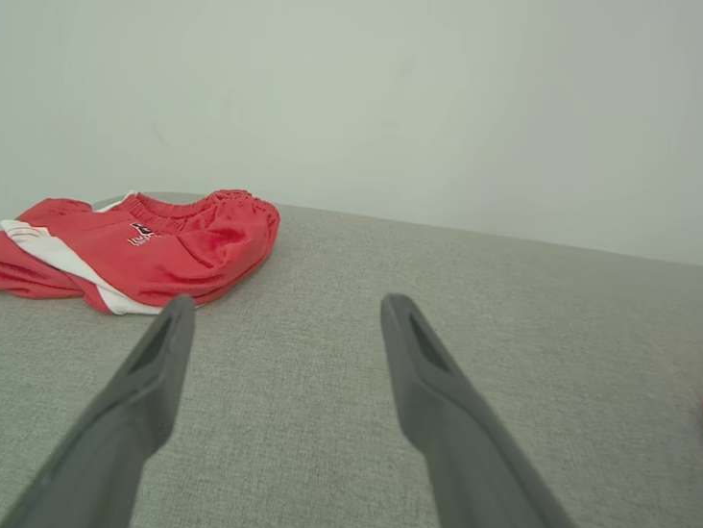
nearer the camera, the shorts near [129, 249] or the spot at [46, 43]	shorts near [129, 249]
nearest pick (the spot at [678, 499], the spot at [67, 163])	spot at [678, 499]
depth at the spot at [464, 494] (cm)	6.9
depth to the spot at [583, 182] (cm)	63.8
